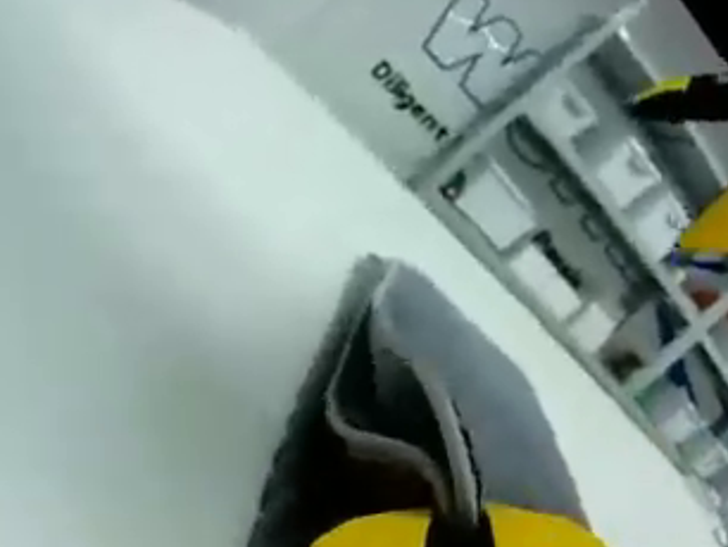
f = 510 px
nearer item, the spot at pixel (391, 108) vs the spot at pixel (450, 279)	the spot at pixel (450, 279)
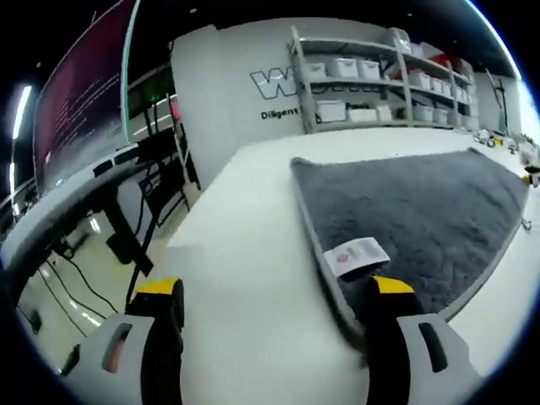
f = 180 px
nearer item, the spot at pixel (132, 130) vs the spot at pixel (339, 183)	the spot at pixel (339, 183)
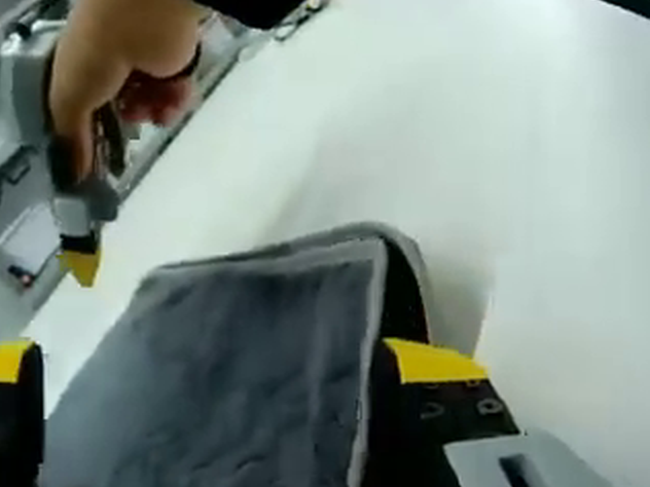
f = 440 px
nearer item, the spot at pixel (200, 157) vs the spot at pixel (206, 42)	the spot at pixel (200, 157)
